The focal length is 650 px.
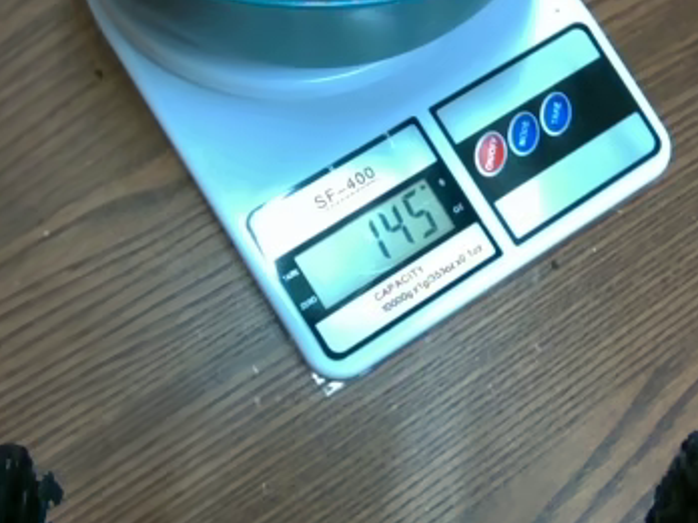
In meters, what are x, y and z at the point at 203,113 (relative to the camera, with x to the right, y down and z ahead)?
(-0.049, -0.050, 0.219)

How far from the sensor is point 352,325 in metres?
0.211

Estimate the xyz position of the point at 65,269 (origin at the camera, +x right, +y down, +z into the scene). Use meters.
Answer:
(-0.098, 0.003, 0.227)

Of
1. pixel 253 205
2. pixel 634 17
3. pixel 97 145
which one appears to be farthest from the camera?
pixel 634 17

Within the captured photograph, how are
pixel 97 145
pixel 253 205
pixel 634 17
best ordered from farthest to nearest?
pixel 634 17 → pixel 97 145 → pixel 253 205

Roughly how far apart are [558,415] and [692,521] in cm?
13.8

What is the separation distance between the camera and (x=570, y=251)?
0.777ft

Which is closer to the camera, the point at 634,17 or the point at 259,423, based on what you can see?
the point at 259,423

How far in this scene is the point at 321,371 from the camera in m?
0.210

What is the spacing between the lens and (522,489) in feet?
0.718

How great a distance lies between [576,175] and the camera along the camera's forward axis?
0.226m

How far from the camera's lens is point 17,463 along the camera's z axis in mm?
92

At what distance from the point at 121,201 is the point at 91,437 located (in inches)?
3.21

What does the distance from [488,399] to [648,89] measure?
0.453ft

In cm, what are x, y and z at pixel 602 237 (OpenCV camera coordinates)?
(9.4, -0.9, 23.9)

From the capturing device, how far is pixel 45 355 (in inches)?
8.69

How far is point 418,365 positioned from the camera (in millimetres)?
226

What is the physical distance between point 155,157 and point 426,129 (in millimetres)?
98

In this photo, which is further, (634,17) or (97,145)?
(634,17)

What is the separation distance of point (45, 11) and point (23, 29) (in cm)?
1.1

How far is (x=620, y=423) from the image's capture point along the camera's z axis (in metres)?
0.225

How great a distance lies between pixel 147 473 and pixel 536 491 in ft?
0.425
